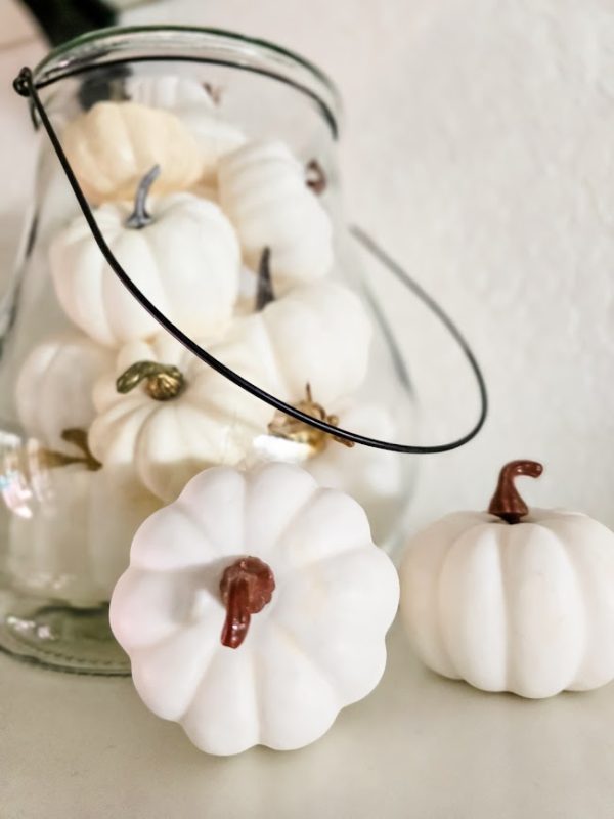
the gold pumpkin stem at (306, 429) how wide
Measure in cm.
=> About 1.8 centimeters.
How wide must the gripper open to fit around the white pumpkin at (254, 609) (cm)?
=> About 7.4 centimeters across.
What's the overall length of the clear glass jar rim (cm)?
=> Roughly 9.5 centimeters.
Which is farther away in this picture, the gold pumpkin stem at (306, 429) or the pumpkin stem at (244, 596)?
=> The gold pumpkin stem is the more distant one.
